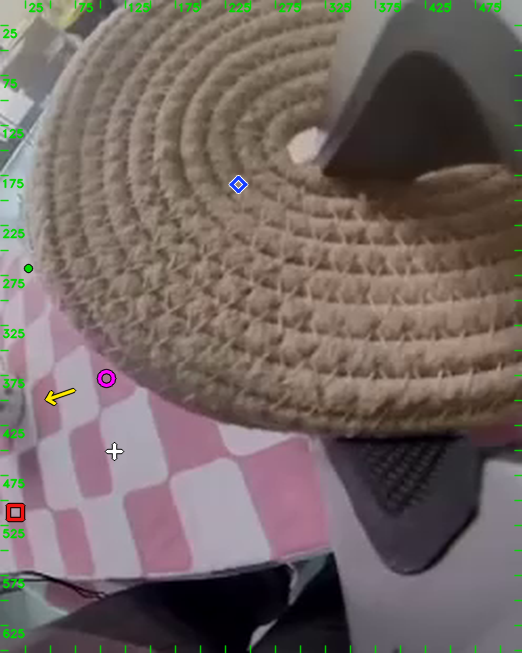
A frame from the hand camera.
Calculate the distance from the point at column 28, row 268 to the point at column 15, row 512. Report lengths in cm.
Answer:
roughly 40.3 centimetres
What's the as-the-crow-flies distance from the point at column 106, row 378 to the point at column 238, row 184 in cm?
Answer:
roughly 32.6 centimetres
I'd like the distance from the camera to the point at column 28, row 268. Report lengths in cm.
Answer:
roughly 43.6 centimetres
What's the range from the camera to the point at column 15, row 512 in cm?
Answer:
roughly 34.2 centimetres
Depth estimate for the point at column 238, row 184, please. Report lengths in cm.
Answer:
roughly 5.7 centimetres
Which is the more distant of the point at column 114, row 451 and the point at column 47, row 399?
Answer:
the point at column 47, row 399
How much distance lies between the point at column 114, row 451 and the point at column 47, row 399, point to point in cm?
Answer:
roughly 14.5 centimetres
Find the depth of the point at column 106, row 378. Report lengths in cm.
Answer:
roughly 32.3 centimetres
